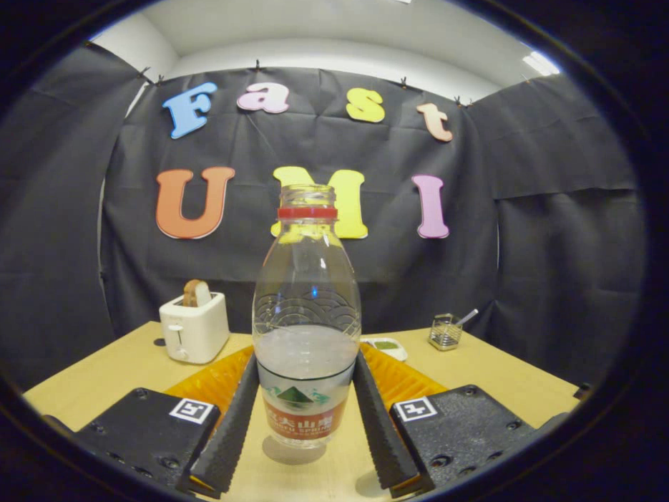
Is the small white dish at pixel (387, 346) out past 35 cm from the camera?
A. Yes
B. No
A
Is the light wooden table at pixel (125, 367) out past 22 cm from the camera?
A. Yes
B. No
A
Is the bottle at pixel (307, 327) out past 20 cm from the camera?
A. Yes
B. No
B
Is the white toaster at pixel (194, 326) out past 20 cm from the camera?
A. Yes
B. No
A
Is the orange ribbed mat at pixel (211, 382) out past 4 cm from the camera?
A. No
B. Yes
B
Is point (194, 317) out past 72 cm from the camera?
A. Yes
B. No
B
